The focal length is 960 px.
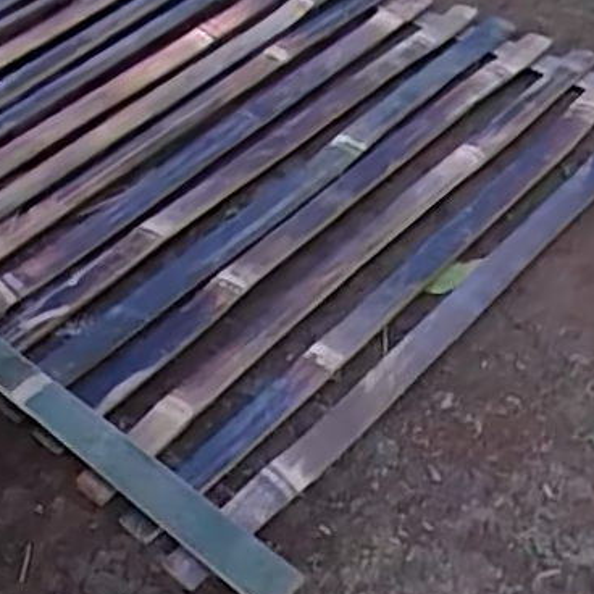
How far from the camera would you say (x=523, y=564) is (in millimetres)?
604

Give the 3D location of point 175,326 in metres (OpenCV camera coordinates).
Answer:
(-0.093, 0.023, 0.722)

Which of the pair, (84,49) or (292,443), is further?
(84,49)

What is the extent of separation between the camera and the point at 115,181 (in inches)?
33.89

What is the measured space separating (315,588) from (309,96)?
1.643 feet

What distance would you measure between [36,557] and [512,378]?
0.36 meters

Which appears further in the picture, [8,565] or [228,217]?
[228,217]

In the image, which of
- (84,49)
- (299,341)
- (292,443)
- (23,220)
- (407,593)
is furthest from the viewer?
(84,49)

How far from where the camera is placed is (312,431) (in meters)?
0.66

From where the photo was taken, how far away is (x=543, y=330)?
0.74 meters

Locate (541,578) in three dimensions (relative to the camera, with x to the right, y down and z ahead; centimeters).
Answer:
(14.8, 17.2, 59.8)

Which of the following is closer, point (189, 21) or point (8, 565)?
point (8, 565)

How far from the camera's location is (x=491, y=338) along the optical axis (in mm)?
730

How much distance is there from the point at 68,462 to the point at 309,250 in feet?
0.87

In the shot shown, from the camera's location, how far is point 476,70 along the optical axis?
942 mm

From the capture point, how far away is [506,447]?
0.67 m

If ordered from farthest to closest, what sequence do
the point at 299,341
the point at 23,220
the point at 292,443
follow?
the point at 23,220
the point at 299,341
the point at 292,443

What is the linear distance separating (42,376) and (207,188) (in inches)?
9.69

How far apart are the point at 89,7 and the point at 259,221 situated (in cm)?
42.2

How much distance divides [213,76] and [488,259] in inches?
13.98

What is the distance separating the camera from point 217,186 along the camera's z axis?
2.729 feet

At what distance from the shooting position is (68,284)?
2.508ft

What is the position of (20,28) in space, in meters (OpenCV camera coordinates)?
(-0.322, -0.313, 1.091)
